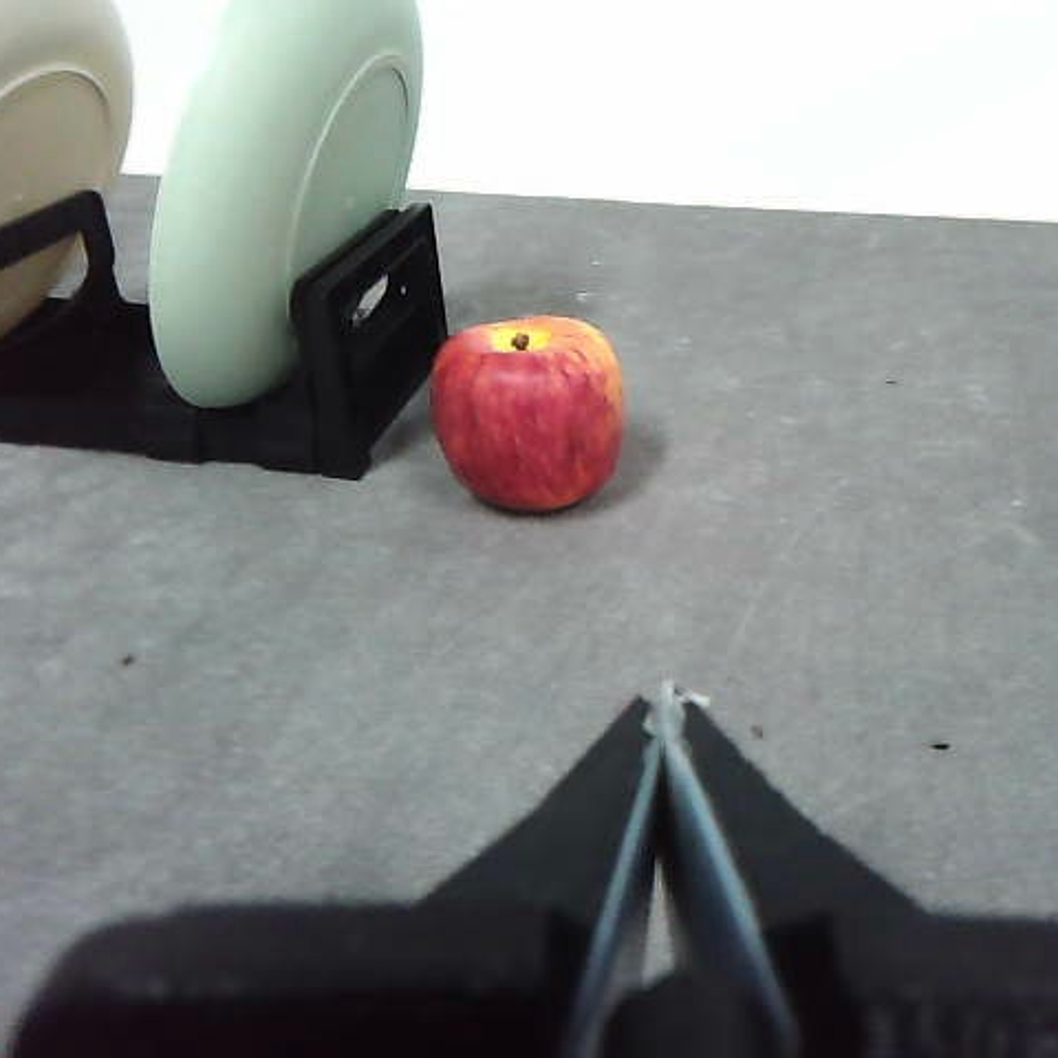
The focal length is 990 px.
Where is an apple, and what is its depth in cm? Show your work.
Pixel: (530, 411)
Edge pixels: (526, 318), (526, 512)
Size in pixels = 512 - 318 = 194 px
True size ≈ 7.4 cm
Distance = focal length · true size / size in pixels = 990 · 7.4 / 194 = 37.8 cm
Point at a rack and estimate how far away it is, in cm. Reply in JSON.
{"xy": [360, 340], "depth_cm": 39.7}
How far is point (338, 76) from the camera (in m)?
0.33
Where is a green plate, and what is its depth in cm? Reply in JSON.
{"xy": [285, 186], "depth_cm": 33.2}
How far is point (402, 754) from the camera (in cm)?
27.9
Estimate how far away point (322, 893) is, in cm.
24.1
